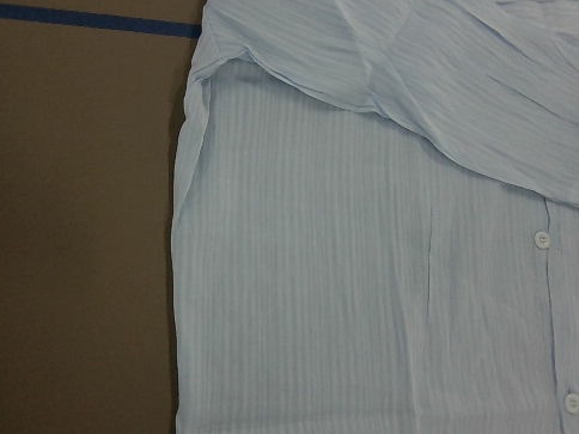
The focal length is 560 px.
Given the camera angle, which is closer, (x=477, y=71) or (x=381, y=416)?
(x=381, y=416)

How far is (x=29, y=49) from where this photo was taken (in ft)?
1.077

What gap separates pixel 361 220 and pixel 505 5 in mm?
214

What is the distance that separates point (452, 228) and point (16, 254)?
0.279 m

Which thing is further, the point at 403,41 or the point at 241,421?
the point at 403,41

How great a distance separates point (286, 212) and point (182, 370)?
11.5cm

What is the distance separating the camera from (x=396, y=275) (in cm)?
37.0

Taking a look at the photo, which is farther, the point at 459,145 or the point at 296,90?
the point at 459,145

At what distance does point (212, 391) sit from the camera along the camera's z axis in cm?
32.5

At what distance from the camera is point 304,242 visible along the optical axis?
0.357 m

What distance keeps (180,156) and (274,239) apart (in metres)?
0.079

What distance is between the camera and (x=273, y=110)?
0.366 m

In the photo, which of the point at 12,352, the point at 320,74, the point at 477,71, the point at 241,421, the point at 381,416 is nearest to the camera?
the point at 12,352

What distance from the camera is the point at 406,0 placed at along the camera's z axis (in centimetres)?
40.9

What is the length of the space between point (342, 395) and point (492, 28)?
0.291 m

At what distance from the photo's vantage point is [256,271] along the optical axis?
1.133 feet

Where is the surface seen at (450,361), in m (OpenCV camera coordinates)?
(0.104, 0.094, 0.371)

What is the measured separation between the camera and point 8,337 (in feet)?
0.987

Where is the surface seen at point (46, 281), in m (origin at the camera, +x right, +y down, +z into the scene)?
(-0.138, 0.037, 0.311)

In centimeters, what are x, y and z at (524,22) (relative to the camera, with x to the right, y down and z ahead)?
(18.2, -15.2, 43.6)

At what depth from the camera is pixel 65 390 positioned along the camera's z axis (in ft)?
0.999

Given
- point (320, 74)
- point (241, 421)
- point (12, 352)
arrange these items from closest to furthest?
point (12, 352), point (241, 421), point (320, 74)

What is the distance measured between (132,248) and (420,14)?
0.873 ft
